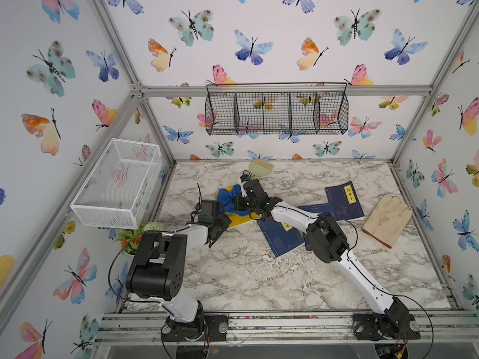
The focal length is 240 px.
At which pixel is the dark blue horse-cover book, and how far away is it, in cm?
(342, 198), 106.9 cm
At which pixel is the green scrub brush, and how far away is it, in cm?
(260, 168), 119.9 cm
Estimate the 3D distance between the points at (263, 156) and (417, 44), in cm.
79.2
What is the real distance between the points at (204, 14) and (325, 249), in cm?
83.6
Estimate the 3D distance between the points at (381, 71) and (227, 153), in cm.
78.6
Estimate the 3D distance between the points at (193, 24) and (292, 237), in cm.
84.4
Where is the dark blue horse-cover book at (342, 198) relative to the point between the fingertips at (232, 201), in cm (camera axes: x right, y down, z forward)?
49.7, -1.1, 2.3
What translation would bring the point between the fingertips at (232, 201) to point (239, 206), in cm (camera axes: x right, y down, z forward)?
4.1, 1.1, -9.7
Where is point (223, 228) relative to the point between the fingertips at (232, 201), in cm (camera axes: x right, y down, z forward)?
-0.7, 8.7, -16.3
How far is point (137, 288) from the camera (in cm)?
46.0
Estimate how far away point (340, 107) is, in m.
0.99
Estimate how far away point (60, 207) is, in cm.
57.9
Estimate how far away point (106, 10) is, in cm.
74.7
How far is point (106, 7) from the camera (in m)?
0.75
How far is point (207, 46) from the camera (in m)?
0.84
